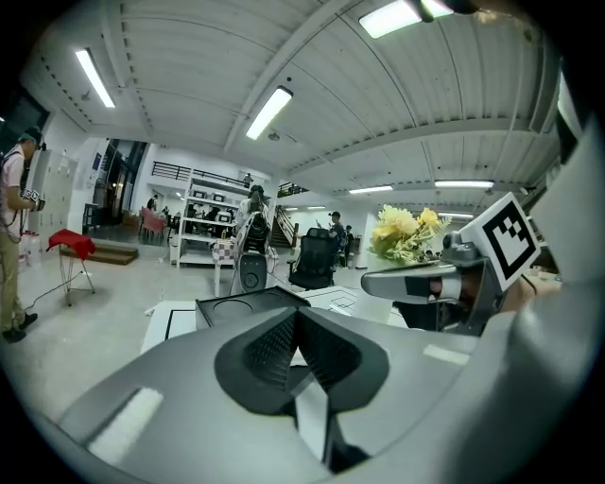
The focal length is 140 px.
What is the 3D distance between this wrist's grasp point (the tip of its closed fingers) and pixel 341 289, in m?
0.676

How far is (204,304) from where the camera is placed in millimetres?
257

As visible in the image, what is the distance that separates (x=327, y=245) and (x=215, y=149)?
137.21 inches

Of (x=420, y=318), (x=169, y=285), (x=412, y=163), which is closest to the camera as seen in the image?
(x=420, y=318)

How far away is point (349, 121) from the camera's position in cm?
178.5

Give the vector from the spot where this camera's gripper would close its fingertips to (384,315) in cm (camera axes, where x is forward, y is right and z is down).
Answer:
(15.5, 18.0, 11.4)

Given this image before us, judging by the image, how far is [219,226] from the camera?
3206 mm

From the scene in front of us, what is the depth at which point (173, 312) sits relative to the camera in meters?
0.280

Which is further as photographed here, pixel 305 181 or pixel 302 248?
pixel 305 181

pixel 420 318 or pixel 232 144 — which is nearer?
pixel 420 318

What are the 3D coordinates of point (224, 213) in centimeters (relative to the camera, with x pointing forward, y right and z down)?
(284.2, -160.1, -57.0)

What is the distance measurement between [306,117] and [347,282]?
3.622 m

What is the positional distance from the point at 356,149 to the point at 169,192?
14.979 ft

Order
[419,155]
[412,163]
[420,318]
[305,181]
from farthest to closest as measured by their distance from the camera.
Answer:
1. [305,181]
2. [412,163]
3. [419,155]
4. [420,318]

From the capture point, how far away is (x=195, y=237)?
2.468 meters

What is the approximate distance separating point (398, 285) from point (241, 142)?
3711mm

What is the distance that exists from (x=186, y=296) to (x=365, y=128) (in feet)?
12.061

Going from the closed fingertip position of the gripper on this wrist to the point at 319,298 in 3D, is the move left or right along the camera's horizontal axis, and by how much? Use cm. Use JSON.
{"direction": "right", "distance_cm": 8.2}

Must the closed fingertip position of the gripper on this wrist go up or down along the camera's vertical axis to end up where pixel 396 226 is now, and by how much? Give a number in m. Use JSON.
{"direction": "up", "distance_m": 0.078}

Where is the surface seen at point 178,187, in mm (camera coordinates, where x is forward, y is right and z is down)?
(2969, -3181, -1373)

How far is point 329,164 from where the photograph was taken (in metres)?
3.311

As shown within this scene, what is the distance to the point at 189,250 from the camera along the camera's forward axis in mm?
3028

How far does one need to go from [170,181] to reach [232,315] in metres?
4.401

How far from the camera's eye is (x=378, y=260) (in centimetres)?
26.1

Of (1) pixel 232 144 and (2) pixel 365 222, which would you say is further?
(2) pixel 365 222

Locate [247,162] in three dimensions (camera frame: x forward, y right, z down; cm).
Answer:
(343.1, -138.6, -208.6)

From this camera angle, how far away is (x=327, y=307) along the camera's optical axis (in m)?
0.502
